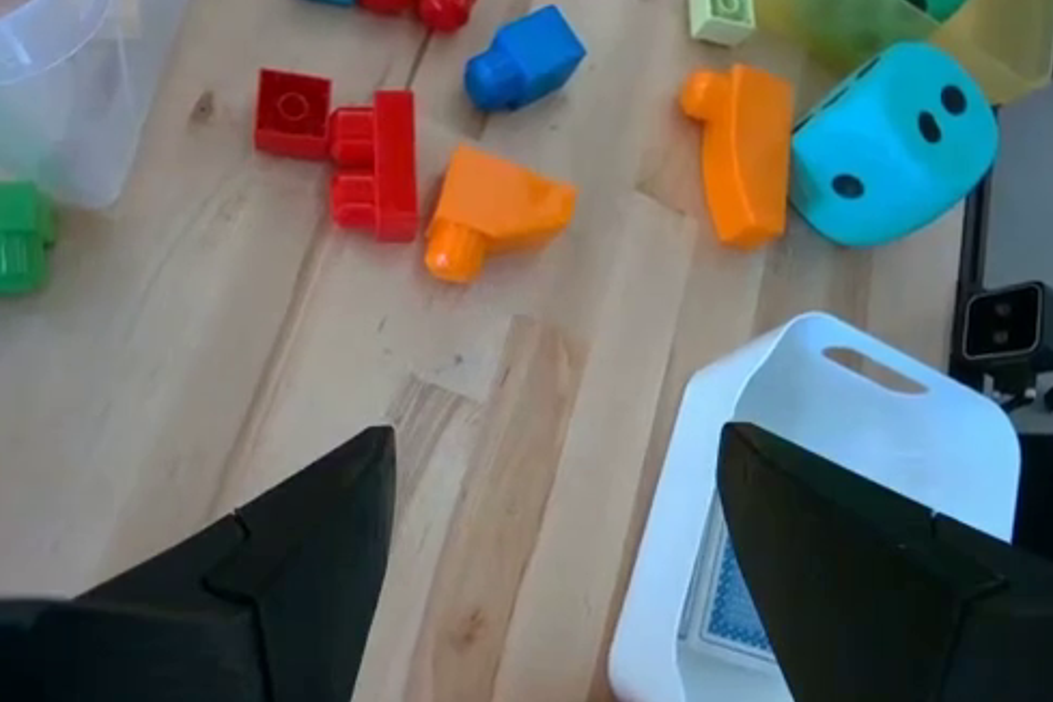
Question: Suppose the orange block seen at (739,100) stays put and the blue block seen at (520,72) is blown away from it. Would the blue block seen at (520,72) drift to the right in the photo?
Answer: no

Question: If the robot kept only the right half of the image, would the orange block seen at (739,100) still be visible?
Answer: yes

